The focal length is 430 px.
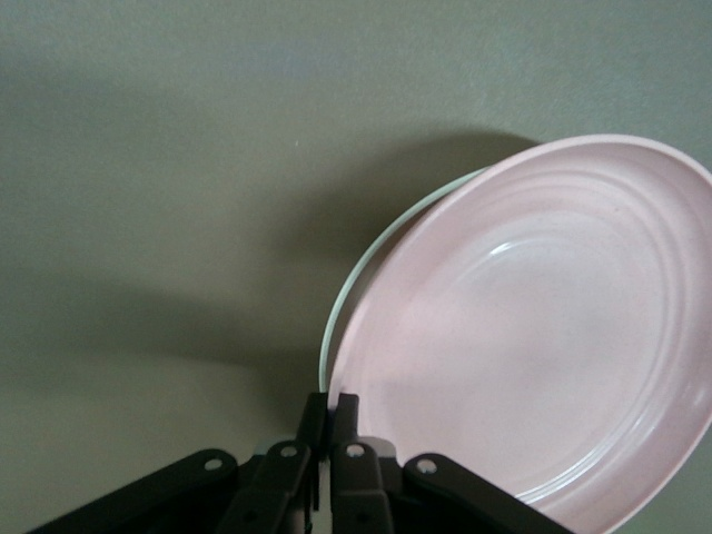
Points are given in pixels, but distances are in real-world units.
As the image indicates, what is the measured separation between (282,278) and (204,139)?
0.216ft

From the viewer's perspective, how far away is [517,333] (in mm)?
187

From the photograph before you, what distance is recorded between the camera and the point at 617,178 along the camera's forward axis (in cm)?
15.7

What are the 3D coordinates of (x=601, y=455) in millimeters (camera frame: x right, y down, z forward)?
(118, 90, 209)

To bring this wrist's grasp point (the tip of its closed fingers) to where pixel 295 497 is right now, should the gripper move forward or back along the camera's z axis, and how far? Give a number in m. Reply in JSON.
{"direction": "back", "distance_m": 0.066}

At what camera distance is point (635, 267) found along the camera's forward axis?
0.18 metres

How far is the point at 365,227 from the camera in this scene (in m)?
0.19

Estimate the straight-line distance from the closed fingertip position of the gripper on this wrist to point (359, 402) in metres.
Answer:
0.02

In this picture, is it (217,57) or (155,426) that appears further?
(155,426)

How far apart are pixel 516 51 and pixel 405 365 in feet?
0.44

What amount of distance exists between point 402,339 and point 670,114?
0.16 meters

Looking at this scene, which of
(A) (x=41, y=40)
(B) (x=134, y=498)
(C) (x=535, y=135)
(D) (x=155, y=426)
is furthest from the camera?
(D) (x=155, y=426)

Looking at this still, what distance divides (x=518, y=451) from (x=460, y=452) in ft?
0.10

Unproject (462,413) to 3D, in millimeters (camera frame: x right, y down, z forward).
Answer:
(45, 62, 190)

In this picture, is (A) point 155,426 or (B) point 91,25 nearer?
(B) point 91,25

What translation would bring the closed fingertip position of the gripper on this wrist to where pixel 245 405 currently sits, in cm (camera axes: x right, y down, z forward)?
(-4.6, 0.4, 4.9)

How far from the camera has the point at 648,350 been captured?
200 millimetres

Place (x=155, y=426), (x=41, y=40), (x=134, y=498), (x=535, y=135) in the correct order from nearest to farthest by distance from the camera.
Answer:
1. (x=134, y=498)
2. (x=41, y=40)
3. (x=535, y=135)
4. (x=155, y=426)

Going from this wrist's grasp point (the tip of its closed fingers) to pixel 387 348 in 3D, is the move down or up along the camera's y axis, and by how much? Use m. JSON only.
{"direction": "up", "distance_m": 0.032}

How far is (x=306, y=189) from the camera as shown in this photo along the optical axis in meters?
0.18

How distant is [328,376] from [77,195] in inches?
4.87

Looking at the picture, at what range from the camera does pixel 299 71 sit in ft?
0.54

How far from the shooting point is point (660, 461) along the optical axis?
205 mm

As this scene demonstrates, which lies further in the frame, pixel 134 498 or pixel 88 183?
pixel 88 183

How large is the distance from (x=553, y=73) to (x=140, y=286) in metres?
0.20

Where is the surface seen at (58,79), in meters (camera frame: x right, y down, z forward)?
(-0.109, -0.070, 0.155)

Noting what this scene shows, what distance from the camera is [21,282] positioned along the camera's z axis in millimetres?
179
